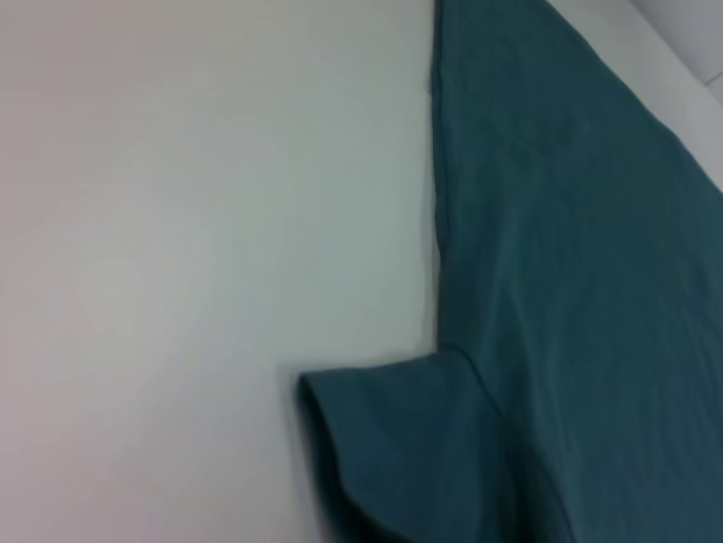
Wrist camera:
(1) What's farther from the viewpoint: the surface at (x=304, y=101) or the surface at (x=177, y=104)? Use a full sentence.
Solution: Between the surface at (x=304, y=101) and the surface at (x=177, y=104), the more distant from the lens is the surface at (x=304, y=101).
(2) Of the two, the surface at (x=660, y=232) and the surface at (x=612, y=431), which is closest to the camera? Use a full sentence.
Solution: In the depth comparison of the surface at (x=660, y=232) and the surface at (x=612, y=431), the closer one is the surface at (x=612, y=431).
(3) Is it more than 0.4 meters from the camera to the surface at (x=678, y=16)?
Solution: Yes
(4) Which of the surface at (x=543, y=324) or the surface at (x=647, y=291) is the shorter distance from the camera? Use a full sentence.
Solution: Comparing the surface at (x=543, y=324) with the surface at (x=647, y=291), the nearer to the camera is the surface at (x=543, y=324).
